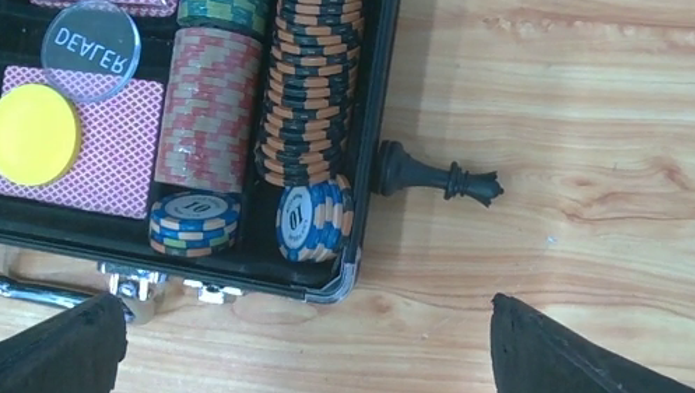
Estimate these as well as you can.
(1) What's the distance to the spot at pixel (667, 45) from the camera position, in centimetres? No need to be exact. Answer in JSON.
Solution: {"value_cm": 27}
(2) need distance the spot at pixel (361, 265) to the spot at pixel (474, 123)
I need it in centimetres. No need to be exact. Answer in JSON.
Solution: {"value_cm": 8}
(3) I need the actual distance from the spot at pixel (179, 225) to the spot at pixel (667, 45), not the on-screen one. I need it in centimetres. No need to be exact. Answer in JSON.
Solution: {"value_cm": 23}
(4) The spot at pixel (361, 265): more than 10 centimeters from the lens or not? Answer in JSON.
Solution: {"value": true}
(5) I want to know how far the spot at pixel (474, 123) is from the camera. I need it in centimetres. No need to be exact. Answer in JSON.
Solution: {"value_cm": 28}
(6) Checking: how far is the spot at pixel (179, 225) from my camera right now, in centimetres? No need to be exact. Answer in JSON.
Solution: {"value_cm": 25}
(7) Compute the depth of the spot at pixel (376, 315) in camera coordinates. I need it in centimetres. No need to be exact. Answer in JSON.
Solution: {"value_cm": 28}
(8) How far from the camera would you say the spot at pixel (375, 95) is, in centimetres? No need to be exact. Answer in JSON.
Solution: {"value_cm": 25}
